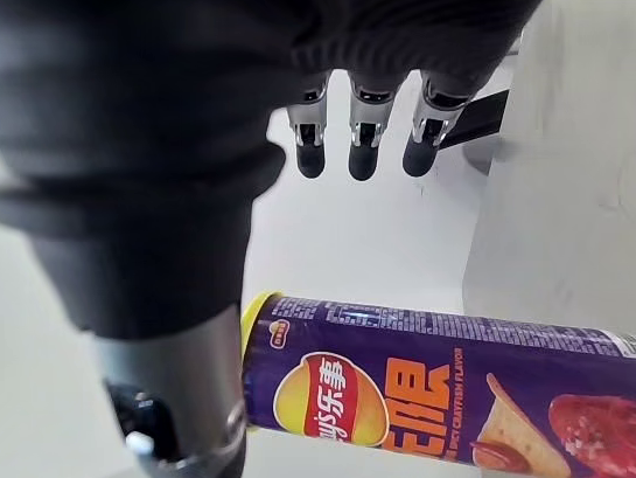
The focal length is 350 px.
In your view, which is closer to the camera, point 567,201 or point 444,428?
point 444,428

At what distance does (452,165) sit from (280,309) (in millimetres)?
811

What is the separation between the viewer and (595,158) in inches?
12.90

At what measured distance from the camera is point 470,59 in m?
0.077

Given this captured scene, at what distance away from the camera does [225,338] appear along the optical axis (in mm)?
75

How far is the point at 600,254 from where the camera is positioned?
1.008 ft

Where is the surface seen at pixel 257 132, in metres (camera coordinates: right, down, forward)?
(-0.010, -0.018, 0.060)

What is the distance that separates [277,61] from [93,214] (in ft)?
0.123

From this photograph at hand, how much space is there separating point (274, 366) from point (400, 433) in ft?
0.194

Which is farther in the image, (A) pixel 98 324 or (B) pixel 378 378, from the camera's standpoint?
(B) pixel 378 378

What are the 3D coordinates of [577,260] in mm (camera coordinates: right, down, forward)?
(243, 20, 340)

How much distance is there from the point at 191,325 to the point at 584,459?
0.520 feet

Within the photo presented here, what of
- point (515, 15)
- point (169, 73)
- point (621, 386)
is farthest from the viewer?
point (621, 386)

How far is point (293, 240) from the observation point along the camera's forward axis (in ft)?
2.644

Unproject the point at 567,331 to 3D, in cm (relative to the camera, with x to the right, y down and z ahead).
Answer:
(11.3, 4.2, 16.5)

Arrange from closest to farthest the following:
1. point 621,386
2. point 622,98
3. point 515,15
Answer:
point 515,15 < point 621,386 < point 622,98

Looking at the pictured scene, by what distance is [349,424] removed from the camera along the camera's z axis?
6.00 inches

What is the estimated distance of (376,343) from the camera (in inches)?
6.13

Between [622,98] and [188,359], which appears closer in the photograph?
[188,359]

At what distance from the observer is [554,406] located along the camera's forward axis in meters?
0.141

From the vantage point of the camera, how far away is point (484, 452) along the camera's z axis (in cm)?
14.5

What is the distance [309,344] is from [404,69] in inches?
4.63

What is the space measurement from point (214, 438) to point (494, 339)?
126 mm
